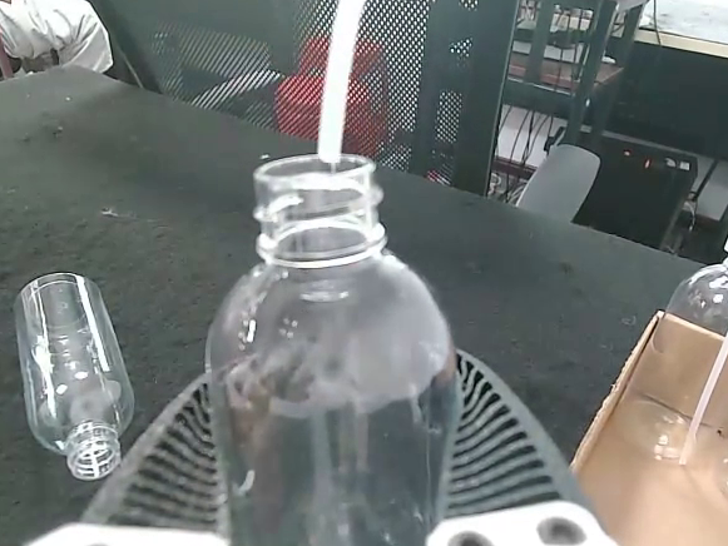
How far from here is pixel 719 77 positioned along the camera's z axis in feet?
4.047

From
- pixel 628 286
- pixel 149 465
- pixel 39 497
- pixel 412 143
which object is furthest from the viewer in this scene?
pixel 412 143

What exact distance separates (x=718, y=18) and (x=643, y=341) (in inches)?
52.83

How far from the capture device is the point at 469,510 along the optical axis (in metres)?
0.105

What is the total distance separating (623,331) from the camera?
33.8 cm

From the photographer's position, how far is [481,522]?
0.098 meters

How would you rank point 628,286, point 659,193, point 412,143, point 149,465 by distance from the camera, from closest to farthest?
1. point 149,465
2. point 628,286
3. point 412,143
4. point 659,193

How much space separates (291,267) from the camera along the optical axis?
0.114 meters

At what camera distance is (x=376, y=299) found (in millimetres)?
117

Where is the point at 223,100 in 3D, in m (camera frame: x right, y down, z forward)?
(-0.151, -0.185, 0.613)

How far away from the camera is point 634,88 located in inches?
51.22

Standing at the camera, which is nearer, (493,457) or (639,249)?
(493,457)

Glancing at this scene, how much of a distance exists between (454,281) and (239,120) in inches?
11.38

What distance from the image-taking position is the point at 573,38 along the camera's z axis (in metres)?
1.053

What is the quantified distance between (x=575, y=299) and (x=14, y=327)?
1.051 feet

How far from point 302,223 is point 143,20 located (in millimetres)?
588

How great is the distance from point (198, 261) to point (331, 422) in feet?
0.874

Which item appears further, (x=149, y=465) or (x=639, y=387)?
(x=639, y=387)

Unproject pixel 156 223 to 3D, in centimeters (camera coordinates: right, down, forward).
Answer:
(-14.0, -3.3, 38.6)

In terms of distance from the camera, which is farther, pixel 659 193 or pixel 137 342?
pixel 659 193

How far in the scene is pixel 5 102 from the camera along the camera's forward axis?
0.540 m

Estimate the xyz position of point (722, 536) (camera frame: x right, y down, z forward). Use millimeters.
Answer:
(150, 111, 237)

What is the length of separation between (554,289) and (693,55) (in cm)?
114.7
